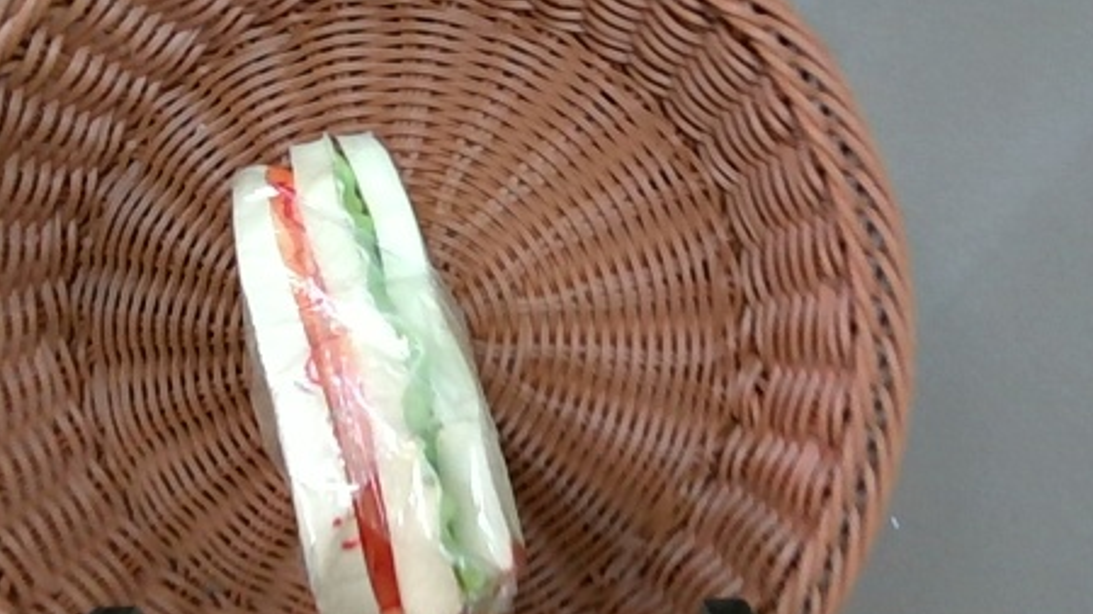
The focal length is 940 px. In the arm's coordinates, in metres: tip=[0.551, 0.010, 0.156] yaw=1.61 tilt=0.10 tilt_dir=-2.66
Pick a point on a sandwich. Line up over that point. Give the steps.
Sandwich: at (375, 406)
Where the gripper would land: (440, 484)
Error right in the picture ≈ -0.017 m
Error up in the picture ≈ 0.015 m
Picture right, in the arm's axes = (cos(yaw), sin(yaw)) = (cos(1.61), sin(1.61)) = (-0.039, 0.999)
Picture up, in the arm's axes = (-sin(yaw), cos(yaw)) = (-0.999, -0.039)
Move = error right × picture right + error up × picture up = -0.017 × (-0.039, 0.999) + 0.015 × (-0.999, -0.039) = (-0.014, -0.018) m
Goal = tip + move = (0.551, 0.010) + (-0.014, -0.018) = (0.537, -0.008) m
Distance to move = √((-0.014)² + (-0.018)²) = 0.023 m
Lined up before moving (within 0.02 m)? 0.023 ≥ 0.02, so no
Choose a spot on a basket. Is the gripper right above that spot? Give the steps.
Basket: at (722, 161)
Where the gripper would land: (440, 484)
Error right in the picture ≈ 0.081 m
Error up in the picture ≈ 0.075 m
Picture right, in the arm's axes = (cos(yaw), sin(yaw)) = (cos(1.61), sin(1.61)) = (-0.039, 0.999)
Picture up, in the arm's axes = (-sin(yaw), cos(yaw)) = (-0.999, -0.039)
Move = error right × picture right + error up × picture up = 0.081 × (-0.039, 0.999) + 0.075 × (-0.999, -0.039) = (-0.078, 0.078) m
Goal = tip + move = (0.551, 0.010) + (-0.078, 0.078) = (0.473, 0.088) m
Distance to move = √((-0.078)² + 0.078²) = 0.110 m
Lined up (within 0.02 m)? 0.110 ≥ 0.02, so no
